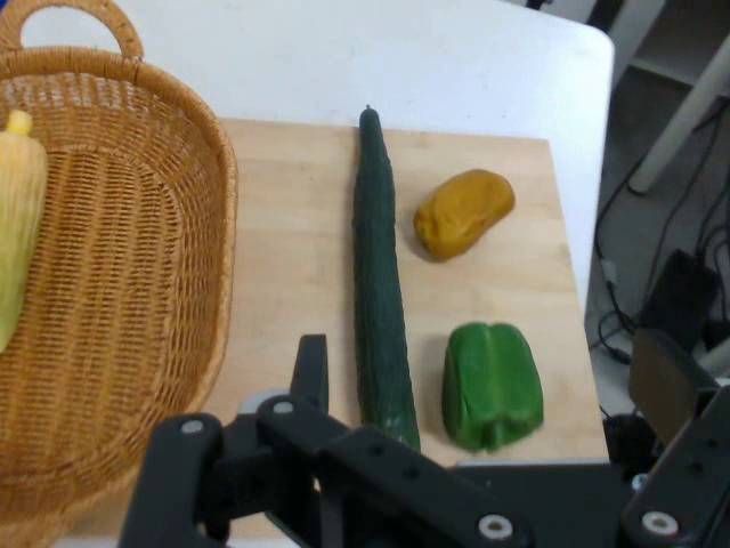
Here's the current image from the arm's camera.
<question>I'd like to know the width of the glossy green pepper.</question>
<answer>0.068 metres</answer>
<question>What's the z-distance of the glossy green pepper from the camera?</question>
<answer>0.471 metres</answer>
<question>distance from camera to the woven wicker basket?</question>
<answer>0.500 metres</answer>
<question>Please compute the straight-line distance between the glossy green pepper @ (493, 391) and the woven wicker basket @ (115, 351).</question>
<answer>0.270 metres</answer>
